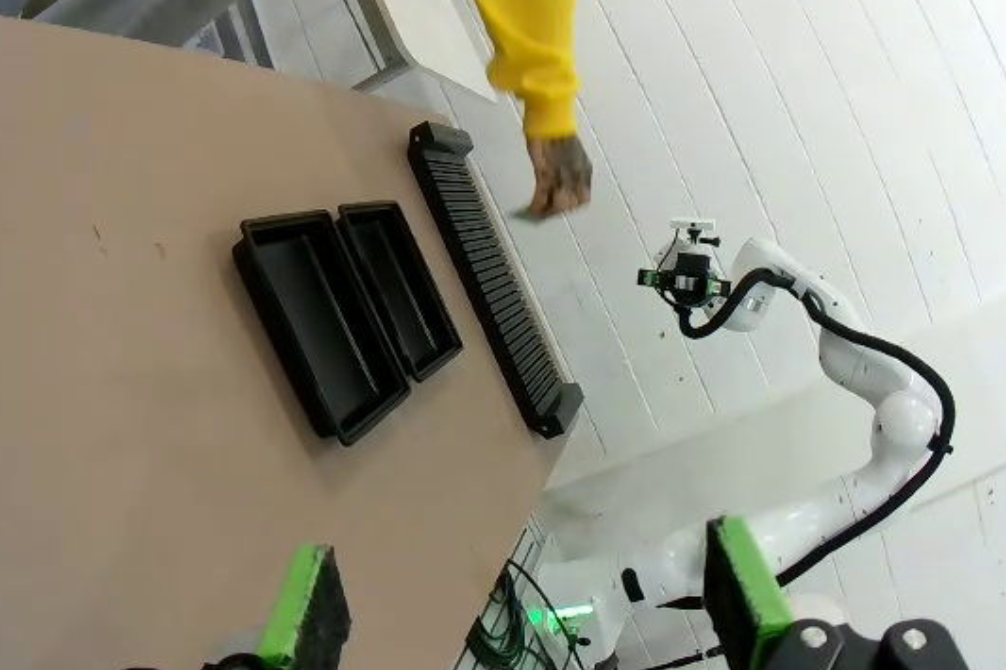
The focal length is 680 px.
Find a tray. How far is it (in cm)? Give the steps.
Pixel: (301, 276)
Edges: (274, 218), (369, 428)
Size in the image = sqrt((369 - 274)**2 + (428 - 218)**2) = 230 px
Actual size ~ 18.6 cm
Distance = focal length * actual size / size in the image = 680 * 18.6 / 230 = 55.0 cm
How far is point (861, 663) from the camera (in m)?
0.089
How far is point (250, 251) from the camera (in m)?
0.472
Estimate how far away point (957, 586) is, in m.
1.928
